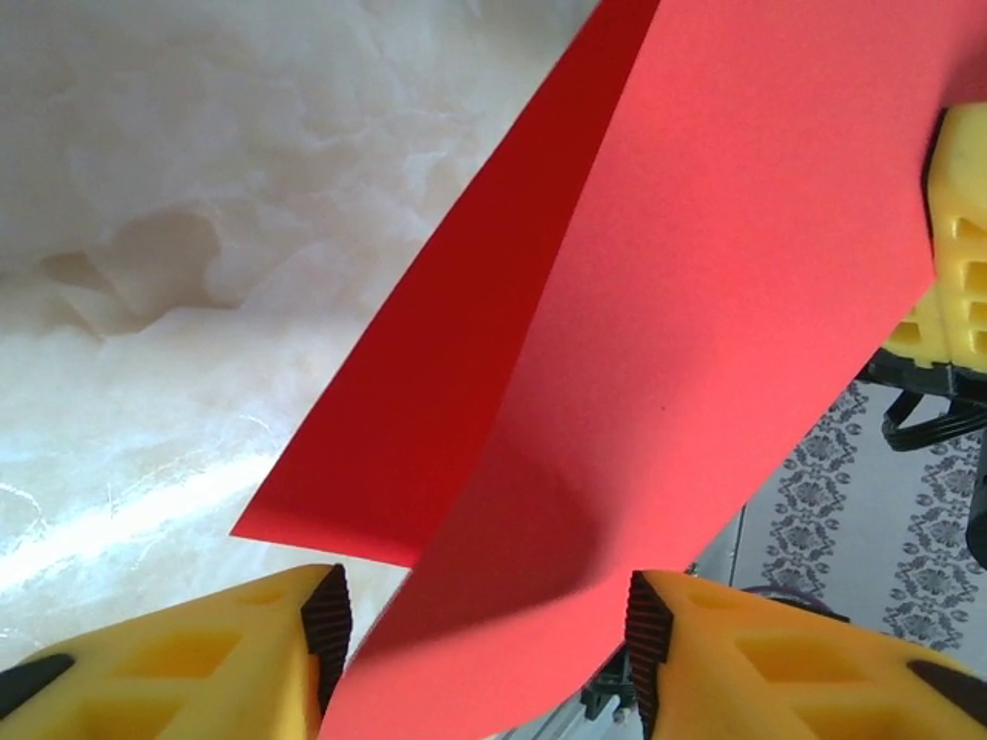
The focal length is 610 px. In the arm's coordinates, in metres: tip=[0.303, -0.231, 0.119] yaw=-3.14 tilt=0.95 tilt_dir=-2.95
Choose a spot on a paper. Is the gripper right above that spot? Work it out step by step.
Paper: pixel (679, 310)
Going straight down, the gripper lands at: (488, 596)
Error right in the image: about 0.025 m
Error up in the image: about 0.043 m
Image right, in the arm's axes = (cos(yaw), sin(yaw)) = (cos(-3.14), sin(-3.14)) = (-1.000, -0.002)
Image up, in the arm's axes = (-sin(yaw), cos(yaw)) = (0.002, -1.000)
Move = error right * image right + error up * image up = 0.025 * (-1.000, -0.002) + 0.043 * (0.002, -1.000) = (-0.025, -0.043) m
Target = tip + move = (0.303, -0.231) + (-0.025, -0.043) = (0.278, -0.274) m
Distance to move = sqrt((-0.025)^2 + (-0.043)^2) = 0.050 m
Lined up (within 0.02 m)? 0.050 >= 0.02, so no
